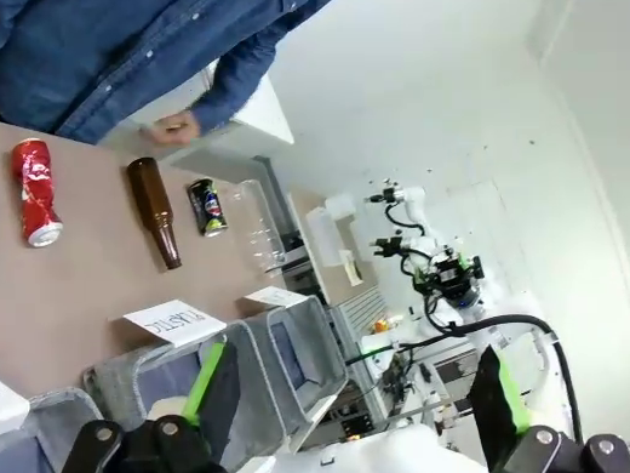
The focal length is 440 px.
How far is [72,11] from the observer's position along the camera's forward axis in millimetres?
442

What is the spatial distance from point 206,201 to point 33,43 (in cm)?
47.8

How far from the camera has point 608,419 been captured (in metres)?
2.322

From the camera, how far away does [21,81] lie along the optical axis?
0.500m

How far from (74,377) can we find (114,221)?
0.944 ft

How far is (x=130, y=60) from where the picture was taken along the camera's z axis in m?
0.538

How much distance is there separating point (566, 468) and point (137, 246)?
0.689 metres

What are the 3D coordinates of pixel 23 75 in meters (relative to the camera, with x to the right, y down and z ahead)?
(-0.410, -0.232, 0.493)

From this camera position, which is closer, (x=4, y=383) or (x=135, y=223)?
(x=4, y=383)

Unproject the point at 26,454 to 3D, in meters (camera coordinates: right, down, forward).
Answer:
(-0.295, 0.210, 0.333)

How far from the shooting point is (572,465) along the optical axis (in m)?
0.079

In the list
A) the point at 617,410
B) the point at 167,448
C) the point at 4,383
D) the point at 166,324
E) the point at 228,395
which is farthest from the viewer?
the point at 617,410

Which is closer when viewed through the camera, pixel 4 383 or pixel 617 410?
pixel 4 383

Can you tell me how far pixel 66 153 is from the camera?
583 millimetres

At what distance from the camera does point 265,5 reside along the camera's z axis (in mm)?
561

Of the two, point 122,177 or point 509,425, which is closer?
point 509,425

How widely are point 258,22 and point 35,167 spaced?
1.193ft

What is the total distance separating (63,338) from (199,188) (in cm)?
48.8

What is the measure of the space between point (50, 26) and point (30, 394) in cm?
44.1

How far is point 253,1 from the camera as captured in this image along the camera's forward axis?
541mm

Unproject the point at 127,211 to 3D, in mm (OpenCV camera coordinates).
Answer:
(-313, -45, 687)

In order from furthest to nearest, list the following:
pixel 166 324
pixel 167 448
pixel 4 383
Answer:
1. pixel 166 324
2. pixel 4 383
3. pixel 167 448

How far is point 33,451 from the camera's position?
34.3 cm
